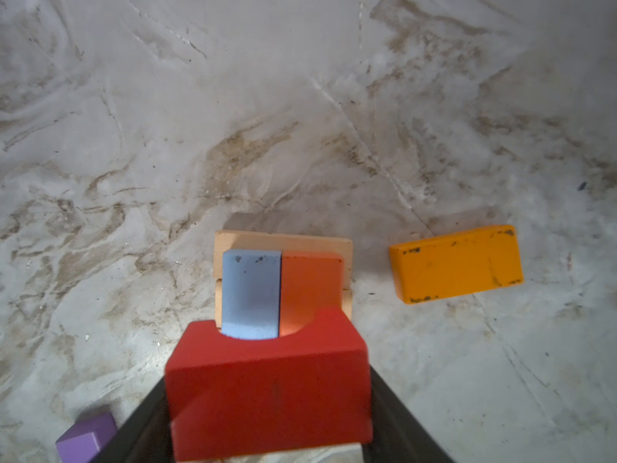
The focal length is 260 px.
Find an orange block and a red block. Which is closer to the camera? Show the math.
Orange block: pixel (309, 290), depth ≈ 12.4 cm
Red block: pixel (267, 372), depth ≈ 7.5 cm
Comparison: 7.5 < 12.4
Closer: red block
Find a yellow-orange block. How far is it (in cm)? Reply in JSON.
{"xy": [457, 264], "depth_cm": 13.3}
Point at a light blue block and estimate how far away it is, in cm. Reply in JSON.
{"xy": [250, 292], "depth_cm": 12.6}
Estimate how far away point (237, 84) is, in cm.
15.0
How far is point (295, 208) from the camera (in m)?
0.152
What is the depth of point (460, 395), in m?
0.150
